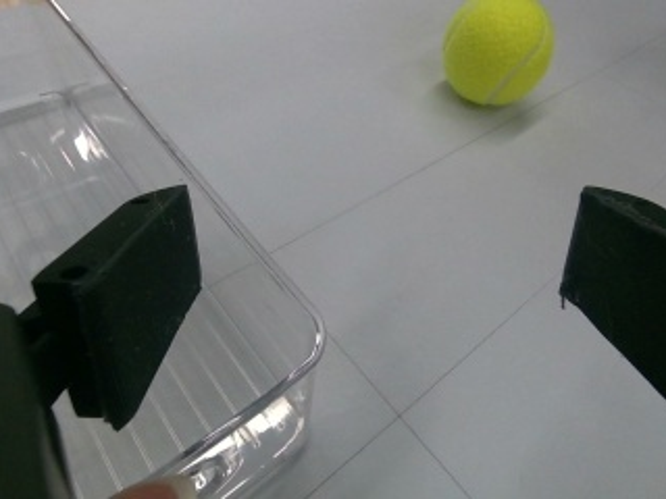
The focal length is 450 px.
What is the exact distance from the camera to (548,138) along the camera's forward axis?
282 mm

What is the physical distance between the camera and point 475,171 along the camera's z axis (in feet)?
0.841

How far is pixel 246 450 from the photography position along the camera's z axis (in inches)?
6.07

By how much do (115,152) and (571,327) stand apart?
24.2 centimetres

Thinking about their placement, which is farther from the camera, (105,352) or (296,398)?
(296,398)

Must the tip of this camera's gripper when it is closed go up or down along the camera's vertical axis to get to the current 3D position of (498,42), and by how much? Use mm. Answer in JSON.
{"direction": "up", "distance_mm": 113}

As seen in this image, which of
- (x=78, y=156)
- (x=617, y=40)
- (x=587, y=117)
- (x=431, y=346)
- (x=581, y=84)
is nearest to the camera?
(x=431, y=346)

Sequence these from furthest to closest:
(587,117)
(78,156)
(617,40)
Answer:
1. (617,40)
2. (587,117)
3. (78,156)

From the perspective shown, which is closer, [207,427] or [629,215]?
[629,215]

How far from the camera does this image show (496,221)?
23.3 cm

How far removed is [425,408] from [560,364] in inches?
2.49

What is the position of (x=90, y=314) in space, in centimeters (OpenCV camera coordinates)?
(-3.6, 1.0, 6.8)

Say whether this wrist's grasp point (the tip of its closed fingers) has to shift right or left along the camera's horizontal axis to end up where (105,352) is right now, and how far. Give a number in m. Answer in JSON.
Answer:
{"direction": "left", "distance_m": 0.045}

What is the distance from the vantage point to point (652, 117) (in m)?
0.307

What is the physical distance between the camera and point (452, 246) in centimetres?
22.0

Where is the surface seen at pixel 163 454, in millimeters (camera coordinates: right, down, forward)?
(-57, 68, 153)

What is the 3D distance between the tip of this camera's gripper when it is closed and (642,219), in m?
0.054

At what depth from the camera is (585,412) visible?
0.564 feet

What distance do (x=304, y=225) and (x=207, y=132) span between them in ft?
0.292

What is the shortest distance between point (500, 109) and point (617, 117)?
0.280 feet

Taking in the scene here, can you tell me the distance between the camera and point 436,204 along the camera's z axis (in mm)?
237

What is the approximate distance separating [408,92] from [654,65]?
223mm

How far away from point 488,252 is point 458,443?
9.5 cm

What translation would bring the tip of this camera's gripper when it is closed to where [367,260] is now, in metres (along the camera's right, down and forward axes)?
(0.006, 0.010, 0.103)

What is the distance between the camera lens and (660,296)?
0.240 feet

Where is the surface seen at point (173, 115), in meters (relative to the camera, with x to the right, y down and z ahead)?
(-0.093, -0.078, 0.268)

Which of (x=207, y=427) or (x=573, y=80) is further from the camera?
(x=573, y=80)
